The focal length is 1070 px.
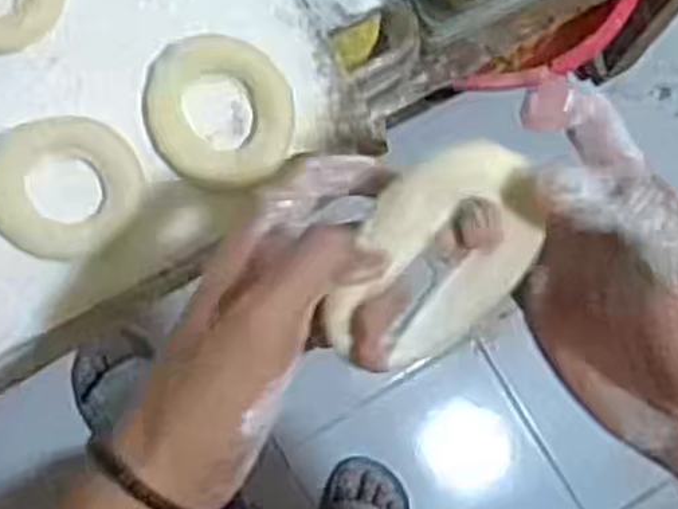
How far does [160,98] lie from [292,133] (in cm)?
7.2

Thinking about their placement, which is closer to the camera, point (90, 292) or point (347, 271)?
point (347, 271)

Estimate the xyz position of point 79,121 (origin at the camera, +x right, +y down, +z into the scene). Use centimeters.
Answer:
(-13.6, -7.0, 56.8)

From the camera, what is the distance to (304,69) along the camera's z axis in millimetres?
593

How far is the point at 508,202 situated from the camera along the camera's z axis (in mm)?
368

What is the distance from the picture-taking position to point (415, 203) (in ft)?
1.241

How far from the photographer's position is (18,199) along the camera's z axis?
0.566 meters

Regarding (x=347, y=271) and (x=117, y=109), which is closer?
(x=347, y=271)

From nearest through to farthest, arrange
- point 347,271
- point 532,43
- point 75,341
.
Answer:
point 347,271 → point 75,341 → point 532,43

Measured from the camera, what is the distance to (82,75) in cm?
58.5

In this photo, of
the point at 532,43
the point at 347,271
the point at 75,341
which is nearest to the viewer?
the point at 347,271

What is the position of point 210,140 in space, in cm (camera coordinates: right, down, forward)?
(-6.9, -6.1, 57.5)

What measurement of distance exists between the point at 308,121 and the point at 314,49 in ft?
0.141

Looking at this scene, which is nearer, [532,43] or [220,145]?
[220,145]

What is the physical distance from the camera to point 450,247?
1.232 feet

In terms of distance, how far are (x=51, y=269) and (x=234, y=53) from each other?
0.489 ft

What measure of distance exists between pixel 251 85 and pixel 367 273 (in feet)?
0.739

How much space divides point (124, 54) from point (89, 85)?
2.5 cm

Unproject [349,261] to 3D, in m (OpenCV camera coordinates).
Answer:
(0.004, 0.002, 0.386)

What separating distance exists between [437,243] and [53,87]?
291 millimetres

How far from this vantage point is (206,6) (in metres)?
0.593

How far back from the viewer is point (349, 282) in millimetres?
387

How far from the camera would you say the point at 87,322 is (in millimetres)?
558
